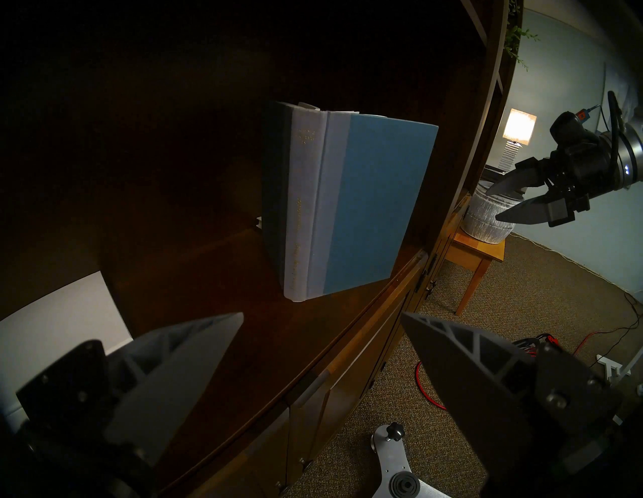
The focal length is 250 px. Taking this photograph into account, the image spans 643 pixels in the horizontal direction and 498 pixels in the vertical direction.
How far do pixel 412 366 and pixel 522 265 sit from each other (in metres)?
1.731

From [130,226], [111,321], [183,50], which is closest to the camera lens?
[111,321]

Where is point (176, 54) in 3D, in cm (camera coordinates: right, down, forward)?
(-18.2, -24.7, 25.3)

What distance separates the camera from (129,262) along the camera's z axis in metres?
0.328

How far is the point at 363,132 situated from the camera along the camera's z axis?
0.782 feet

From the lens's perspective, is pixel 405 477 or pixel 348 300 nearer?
pixel 348 300

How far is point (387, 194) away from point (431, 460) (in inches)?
40.15

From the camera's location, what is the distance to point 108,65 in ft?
0.658

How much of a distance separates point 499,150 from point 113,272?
2929 millimetres

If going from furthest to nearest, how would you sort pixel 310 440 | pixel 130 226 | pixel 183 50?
pixel 310 440 > pixel 130 226 > pixel 183 50

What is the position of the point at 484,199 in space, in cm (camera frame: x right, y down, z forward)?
(83.3, -25.5, 116.0)

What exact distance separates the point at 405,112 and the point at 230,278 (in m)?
0.447

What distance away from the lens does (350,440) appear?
82.2 centimetres

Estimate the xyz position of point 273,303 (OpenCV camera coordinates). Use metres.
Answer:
(-0.065, 0.074, 0.335)

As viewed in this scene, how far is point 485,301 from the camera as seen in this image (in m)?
1.562

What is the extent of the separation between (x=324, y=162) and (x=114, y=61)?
0.886 feet

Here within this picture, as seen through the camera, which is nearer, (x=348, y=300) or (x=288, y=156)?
(x=288, y=156)

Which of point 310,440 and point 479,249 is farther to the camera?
point 479,249

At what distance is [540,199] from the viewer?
0.243 m

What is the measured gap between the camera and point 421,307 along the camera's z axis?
4.765ft

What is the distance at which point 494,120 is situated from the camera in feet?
2.447

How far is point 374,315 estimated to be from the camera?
354 mm

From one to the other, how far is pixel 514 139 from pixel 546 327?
169.3 cm
